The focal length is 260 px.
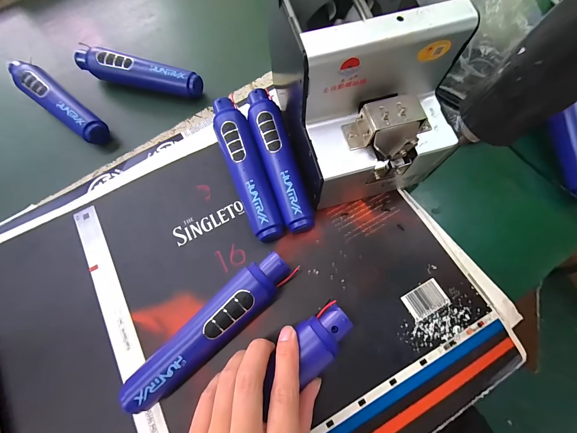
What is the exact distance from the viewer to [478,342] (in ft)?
0.796

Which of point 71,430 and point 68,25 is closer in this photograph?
point 71,430

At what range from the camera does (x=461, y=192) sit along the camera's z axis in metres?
0.330

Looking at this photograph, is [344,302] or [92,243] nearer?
[344,302]

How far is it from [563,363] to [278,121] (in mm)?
1084

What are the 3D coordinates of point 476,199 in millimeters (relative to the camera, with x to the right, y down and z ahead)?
(229, -20, 322)

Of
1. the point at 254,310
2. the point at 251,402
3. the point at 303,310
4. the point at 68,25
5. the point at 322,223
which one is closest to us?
the point at 251,402

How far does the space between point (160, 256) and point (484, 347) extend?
1.080 feet

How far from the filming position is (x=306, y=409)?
0.207 metres

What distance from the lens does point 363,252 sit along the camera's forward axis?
0.276 meters

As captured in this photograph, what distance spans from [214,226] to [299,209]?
100mm

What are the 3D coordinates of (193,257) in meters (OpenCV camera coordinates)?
(-0.103, 0.044, 0.286)

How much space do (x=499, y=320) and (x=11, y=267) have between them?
485mm

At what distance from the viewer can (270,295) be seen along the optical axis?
239mm

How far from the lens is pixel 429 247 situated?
0.896ft

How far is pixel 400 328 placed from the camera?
25.0 cm

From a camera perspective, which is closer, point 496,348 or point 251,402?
point 251,402

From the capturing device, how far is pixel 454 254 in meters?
0.270

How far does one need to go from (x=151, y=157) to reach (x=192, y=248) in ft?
0.425

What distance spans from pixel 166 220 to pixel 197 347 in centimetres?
14.3

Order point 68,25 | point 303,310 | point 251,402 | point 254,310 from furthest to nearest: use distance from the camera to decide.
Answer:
point 68,25, point 303,310, point 254,310, point 251,402

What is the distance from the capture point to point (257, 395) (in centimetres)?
18.3

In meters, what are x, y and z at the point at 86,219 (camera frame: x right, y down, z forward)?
(-0.231, 0.003, 0.303)
